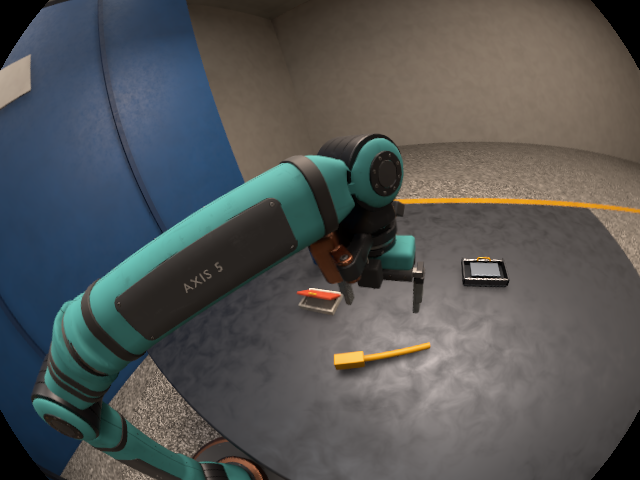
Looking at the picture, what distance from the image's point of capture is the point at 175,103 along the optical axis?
6.081 feet

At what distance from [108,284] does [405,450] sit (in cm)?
51.4

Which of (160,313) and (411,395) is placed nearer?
(160,313)

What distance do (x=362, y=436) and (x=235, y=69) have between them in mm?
6969

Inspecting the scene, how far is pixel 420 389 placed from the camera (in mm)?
355

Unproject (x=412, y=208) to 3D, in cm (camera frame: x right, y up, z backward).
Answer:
(46.0, 15.7, -101.2)

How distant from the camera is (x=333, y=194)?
19.3cm

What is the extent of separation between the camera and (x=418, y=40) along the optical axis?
408.9 cm

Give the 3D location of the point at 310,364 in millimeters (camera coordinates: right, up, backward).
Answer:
(-24, -316, -492)

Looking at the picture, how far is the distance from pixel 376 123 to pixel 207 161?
5.937 meters

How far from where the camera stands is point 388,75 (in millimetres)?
5231

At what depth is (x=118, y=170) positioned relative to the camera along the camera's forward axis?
1430mm

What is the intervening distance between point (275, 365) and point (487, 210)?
41.68 inches

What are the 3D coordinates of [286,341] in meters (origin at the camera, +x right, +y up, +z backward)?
(-0.096, -0.291, -0.574)

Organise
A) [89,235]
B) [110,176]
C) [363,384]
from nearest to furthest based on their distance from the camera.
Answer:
[363,384] < [89,235] < [110,176]

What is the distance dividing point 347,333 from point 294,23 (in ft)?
30.138

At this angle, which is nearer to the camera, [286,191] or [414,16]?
[286,191]

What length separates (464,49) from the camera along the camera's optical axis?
3609mm

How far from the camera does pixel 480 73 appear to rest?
3.836m

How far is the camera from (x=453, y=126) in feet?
17.341

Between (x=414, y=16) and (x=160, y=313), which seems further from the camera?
(x=414, y=16)

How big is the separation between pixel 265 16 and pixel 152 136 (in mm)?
7544

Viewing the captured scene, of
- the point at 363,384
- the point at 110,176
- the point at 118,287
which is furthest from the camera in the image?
the point at 110,176
